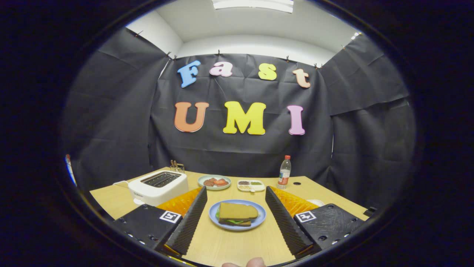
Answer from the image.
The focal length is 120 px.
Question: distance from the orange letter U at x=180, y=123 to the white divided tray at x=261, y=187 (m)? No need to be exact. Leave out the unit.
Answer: 0.86

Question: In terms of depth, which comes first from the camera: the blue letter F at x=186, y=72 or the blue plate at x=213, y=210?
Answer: blue plate

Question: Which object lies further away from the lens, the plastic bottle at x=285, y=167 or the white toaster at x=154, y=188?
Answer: plastic bottle

